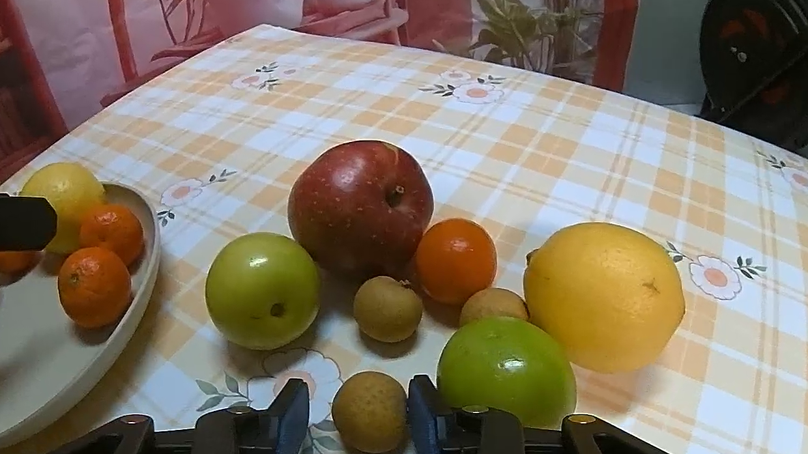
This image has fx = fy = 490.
Q1. To bring the red apple @ (360, 208) to the lemon @ (603, 287), should the robot move it toward the left or the right side of the image?
A1. right

Q2. Does sliding the plate @ (34, 364) across to the lemon @ (603, 287) bring it closer to the camera or take it farther from the camera?
A2. closer

Q3. is the green apple @ (262, 281) more than 10 centimeters across
True or false?
A3. false

Q4. Look at the plate @ (34, 364): is the green apple @ (262, 281) to its left or its right in the photo?
A4. right

Q5. To get the red apple @ (360, 208) to the green apple @ (262, 281), which way does it have to go in the frame: down or up?
A5. down

Q6. To land on the plate @ (34, 364), should the green apple @ (262, 281) move up or down on screen?
A6. down

Q7. Toward the plate @ (34, 364), does the lemon @ (603, 287) need to move up or down in the image?
A7. down

Q8. Considering only width, is the red apple @ (360, 208) narrow enough to pass between fingers opened to 4.2 centimeters? True or false?
A8. false

